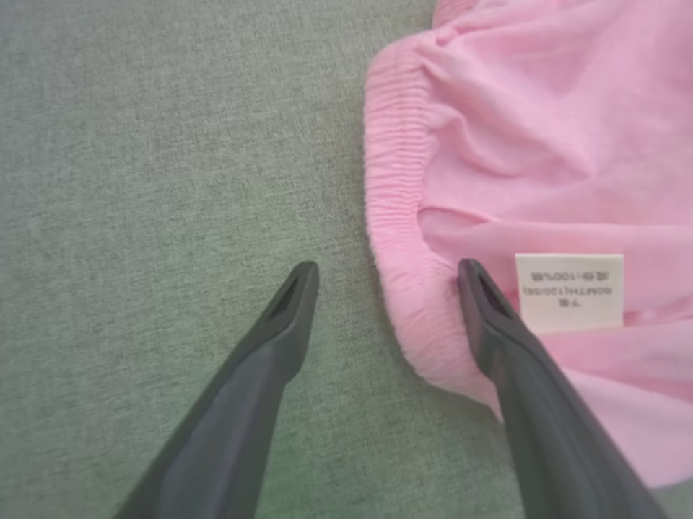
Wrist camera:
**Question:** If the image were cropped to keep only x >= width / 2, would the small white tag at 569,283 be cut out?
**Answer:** no

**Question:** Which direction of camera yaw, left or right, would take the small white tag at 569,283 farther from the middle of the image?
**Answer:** left

